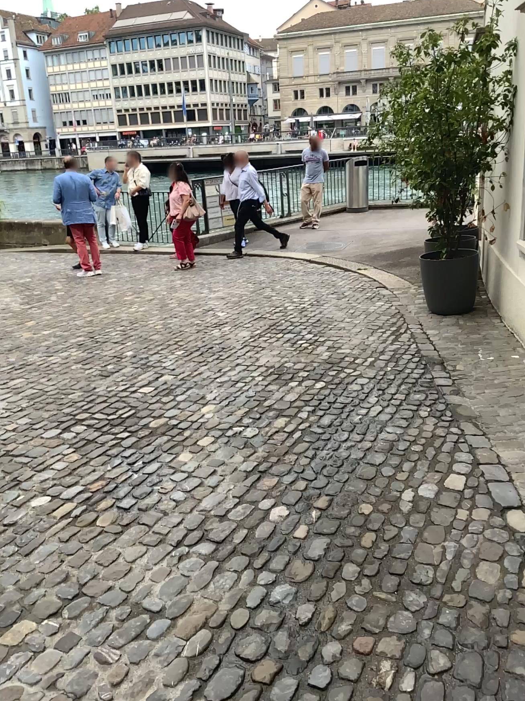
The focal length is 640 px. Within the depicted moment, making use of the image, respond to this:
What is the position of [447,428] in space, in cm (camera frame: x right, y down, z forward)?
(106, 45, 366)

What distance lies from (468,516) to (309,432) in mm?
1129

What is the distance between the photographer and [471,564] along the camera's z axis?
2484 millimetres

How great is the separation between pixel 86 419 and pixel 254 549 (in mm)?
1780

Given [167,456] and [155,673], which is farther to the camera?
[167,456]

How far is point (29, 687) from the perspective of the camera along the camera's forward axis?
201cm

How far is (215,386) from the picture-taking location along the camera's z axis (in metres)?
4.44

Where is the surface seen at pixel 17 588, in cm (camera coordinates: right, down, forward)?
(-94, 91, 247)

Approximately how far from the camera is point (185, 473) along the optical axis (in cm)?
328

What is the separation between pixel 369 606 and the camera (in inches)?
89.9

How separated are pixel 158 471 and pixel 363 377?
1.76 m

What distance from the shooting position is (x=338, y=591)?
7.77 ft

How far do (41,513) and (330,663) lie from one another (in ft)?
5.18

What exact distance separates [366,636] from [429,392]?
2.28m

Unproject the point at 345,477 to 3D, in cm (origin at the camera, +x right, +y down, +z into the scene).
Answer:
(41, 63, 319)

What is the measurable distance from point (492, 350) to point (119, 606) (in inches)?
139

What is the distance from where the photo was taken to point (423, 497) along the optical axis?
2.96 metres

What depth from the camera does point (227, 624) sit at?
2.23 metres

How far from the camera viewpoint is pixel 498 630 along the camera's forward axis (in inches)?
84.4
